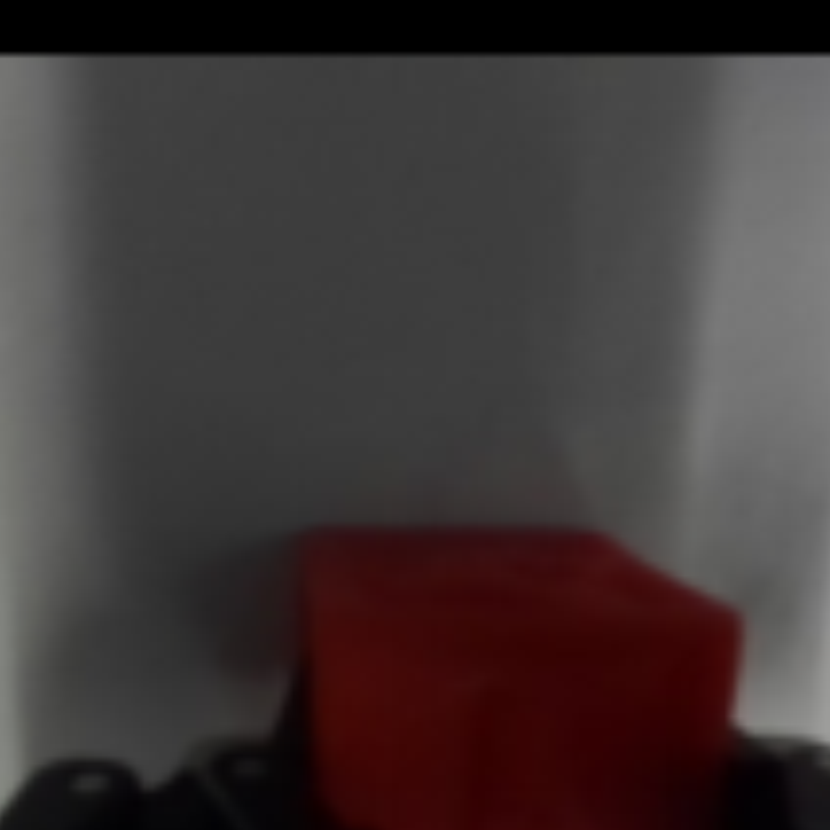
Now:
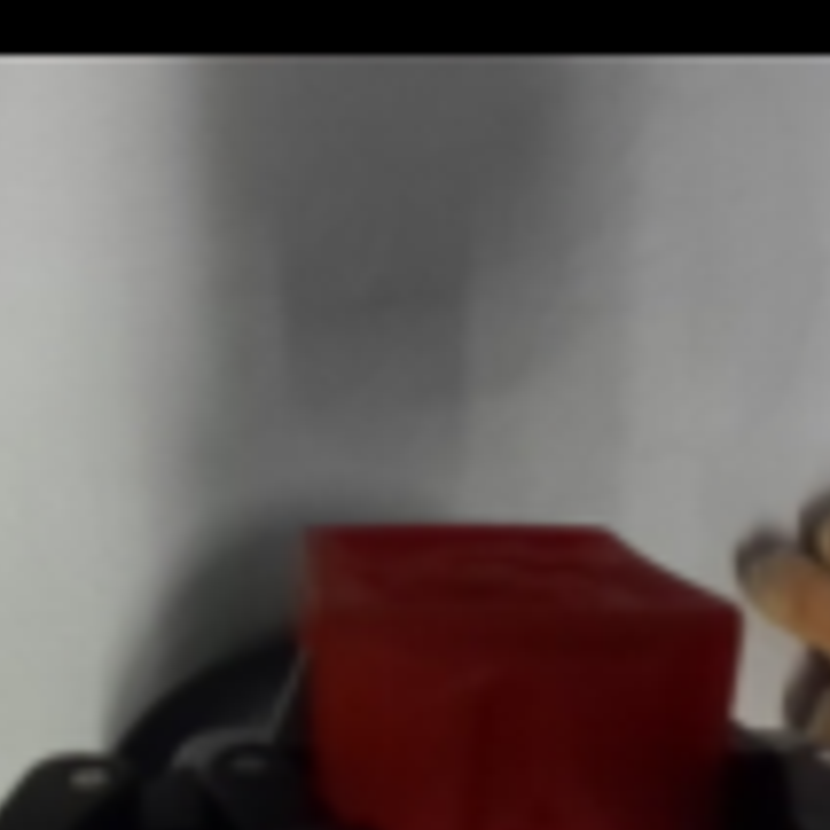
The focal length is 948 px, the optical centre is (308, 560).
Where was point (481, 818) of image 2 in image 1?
moved
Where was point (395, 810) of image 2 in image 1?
moved
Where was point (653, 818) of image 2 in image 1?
moved
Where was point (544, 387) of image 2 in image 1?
out of view
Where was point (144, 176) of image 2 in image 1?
out of view
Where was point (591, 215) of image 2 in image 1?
hidden
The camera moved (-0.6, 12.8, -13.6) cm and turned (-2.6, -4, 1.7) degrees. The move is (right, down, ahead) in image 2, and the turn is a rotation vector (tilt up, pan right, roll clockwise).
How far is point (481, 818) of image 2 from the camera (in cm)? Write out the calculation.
In image 1: it moved, so can't triangulate
Depth ≈ 12.1 cm
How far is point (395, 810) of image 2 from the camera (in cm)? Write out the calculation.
In image 1: it moved, so can't triangulate
Depth ≈ 12.0 cm
